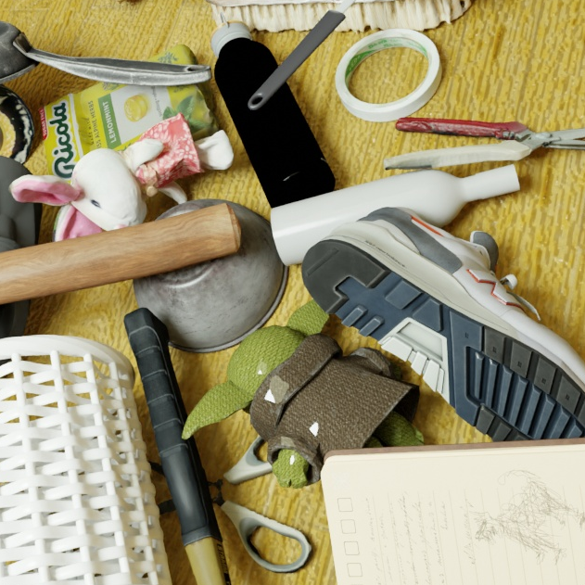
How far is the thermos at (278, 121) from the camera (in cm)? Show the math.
Edges: (227, 25), (305, 199)
Real size across the view ≈ 17.9 cm
Apparent size = √((305 - 227)² + (199 - 25)²) = 191 px
Focal length ≈ 850 px
Depth = focal length · real size / apparent size = 850 · 17.9 / 191 = 79.7 cm
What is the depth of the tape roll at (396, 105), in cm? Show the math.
Edges: (335, 75), (441, 75)
Real size across the view ≈ 9.7 cm
Apparent size = 441 - 335 = 106 px
Depth = focal length · real size / apparent size = 850 · 9.7 / 106 = 77.8 cm
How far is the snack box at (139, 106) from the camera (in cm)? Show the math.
Edges: (43, 139), (203, 88)
Real size across the view ≈ 17.1 cm
Apparent size = √((203 - 43)² + (139 - 88)²) = 168 px
Depth = focal length · real size / apparent size = 850 · 17.1 / 168 = 86.5 cm
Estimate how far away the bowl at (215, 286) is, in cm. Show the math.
Edges: (133, 281), (286, 281)
Real size across the view ≈ 13.4 cm
Apparent size = 286 - 133 = 153 px
Depth = focal length · real size / apparent size = 850 · 13.4 / 153 = 74.4 cm
